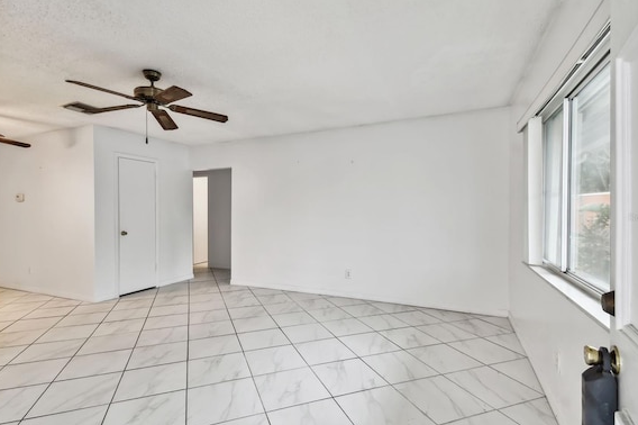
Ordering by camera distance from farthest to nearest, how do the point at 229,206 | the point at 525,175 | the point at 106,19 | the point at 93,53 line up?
the point at 229,206 > the point at 525,175 > the point at 93,53 > the point at 106,19

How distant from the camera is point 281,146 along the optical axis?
4.77 meters

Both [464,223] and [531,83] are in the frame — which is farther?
[464,223]

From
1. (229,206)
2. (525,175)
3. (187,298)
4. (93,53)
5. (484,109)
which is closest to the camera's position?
(93,53)

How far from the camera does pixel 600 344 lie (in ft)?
4.29

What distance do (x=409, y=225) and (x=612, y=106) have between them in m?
3.37

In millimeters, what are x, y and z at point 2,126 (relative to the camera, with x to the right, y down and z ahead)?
(-4363, -1182, 4040)

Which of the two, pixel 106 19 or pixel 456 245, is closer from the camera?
pixel 106 19

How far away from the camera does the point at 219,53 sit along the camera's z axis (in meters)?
2.30

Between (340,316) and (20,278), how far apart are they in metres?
5.16

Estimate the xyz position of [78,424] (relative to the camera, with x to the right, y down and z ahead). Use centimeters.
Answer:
(-143, 126, 172)

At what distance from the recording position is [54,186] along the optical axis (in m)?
4.30

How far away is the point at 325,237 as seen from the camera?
14.7 feet

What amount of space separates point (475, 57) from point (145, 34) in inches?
96.8

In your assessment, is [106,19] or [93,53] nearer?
[106,19]

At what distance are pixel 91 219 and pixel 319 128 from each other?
3408 mm

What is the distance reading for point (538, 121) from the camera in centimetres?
261

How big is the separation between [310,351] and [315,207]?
229cm

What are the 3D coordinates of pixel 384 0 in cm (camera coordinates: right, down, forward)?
(38, -122, 178)

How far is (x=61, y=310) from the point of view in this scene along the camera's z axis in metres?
3.72

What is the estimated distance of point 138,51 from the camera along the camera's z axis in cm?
222

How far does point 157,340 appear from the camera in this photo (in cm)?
289

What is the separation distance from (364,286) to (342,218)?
100 centimetres
